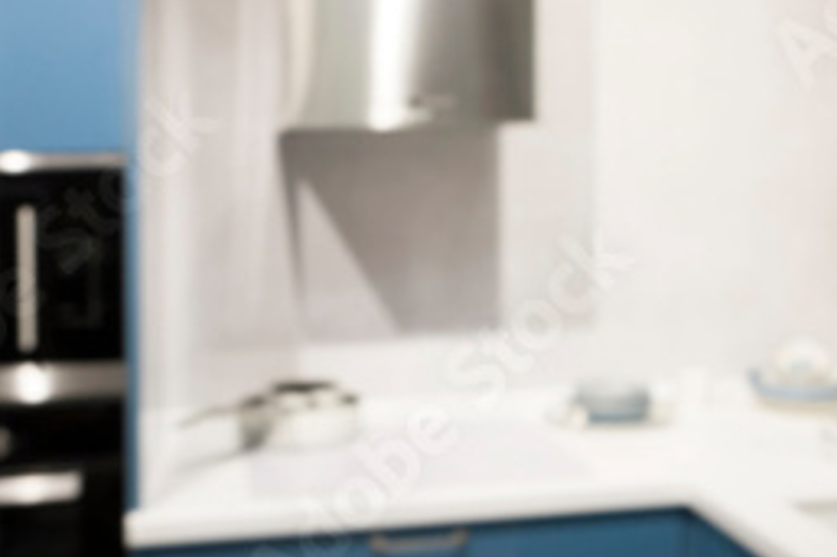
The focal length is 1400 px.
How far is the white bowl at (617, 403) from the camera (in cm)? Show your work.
Opposite edges: (576, 400), (650, 400)
Real size ≈ 12.3 cm
Size in pixels = 650 − 576 = 74 px
Distance = focal length × real size ÷ size in pixels = 1400 × 12.3 ÷ 74 = 232.7 cm
